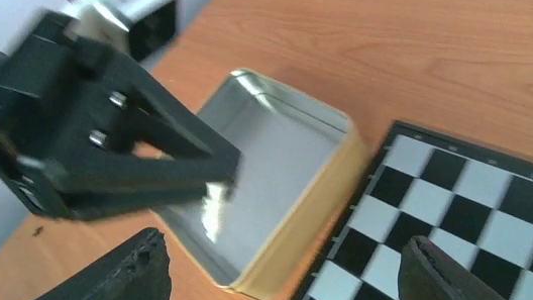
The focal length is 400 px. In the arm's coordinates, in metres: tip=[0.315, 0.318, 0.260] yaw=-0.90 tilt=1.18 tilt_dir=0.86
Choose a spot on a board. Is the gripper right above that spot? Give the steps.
Board: pixel (521, 222)
Spot straight below the gripper: below the image
Gap right in the image ≈ 0.078 m
Gap up in the image ≈ 0.079 m
Image right, in the arm's axes = (cos(yaw), sin(yaw)) = (cos(-0.90), sin(-0.90)) = (0.622, -0.783)
Image up, in the arm's axes = (-sin(yaw), cos(yaw)) = (0.783, 0.622)
Move = gap right × image right + gap up × image up = 0.078 × (0.622, -0.783) + 0.079 × (0.783, 0.622) = (0.110, -0.012) m
New position = tip + move = (0.315, 0.318) + (0.110, -0.012) = (0.425, 0.306) m
Length of the move = √(0.110² + (-0.012)²) = 0.111 m
Lined up (within 0.02 m)? 0.111 ≥ 0.02, so no
